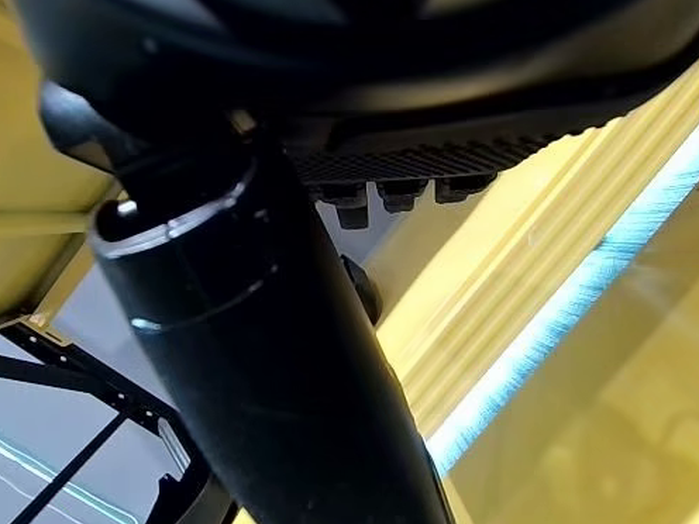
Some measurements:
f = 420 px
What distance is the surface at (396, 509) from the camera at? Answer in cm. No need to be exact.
7 centimetres.
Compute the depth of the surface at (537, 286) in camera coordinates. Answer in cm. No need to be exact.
22 centimetres.
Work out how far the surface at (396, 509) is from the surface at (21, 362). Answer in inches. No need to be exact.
31 inches.
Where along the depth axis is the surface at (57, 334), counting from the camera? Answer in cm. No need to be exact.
74 centimetres.
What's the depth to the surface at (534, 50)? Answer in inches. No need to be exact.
2 inches.
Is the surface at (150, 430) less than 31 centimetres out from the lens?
No.
